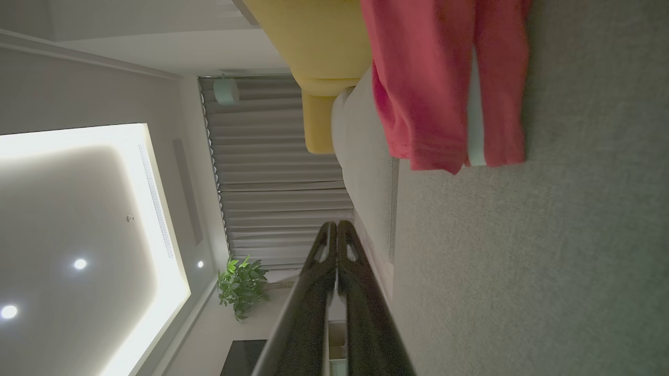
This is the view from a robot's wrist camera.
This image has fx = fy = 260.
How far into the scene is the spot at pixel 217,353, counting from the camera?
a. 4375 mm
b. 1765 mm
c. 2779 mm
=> c
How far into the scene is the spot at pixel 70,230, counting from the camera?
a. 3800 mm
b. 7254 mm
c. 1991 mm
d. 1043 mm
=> c
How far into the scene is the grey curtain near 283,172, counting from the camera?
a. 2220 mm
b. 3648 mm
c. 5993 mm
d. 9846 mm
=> b
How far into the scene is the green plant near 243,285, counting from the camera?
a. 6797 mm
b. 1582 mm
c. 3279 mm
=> c
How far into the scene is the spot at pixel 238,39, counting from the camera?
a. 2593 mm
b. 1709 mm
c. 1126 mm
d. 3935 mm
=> b
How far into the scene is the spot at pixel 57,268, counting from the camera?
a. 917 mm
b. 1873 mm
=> b
